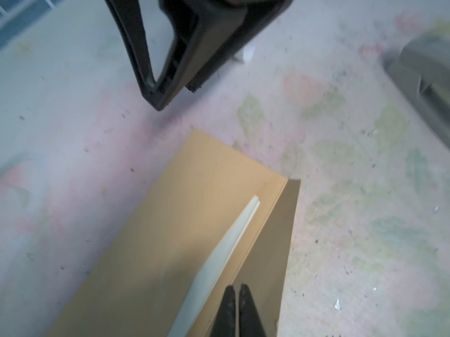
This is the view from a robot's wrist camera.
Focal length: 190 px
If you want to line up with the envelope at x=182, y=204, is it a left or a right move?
Left
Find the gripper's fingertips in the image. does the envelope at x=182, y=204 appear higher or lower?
Higher
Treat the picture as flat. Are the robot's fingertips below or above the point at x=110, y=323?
Above
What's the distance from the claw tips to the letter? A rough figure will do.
7cm
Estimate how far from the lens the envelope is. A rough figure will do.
18cm
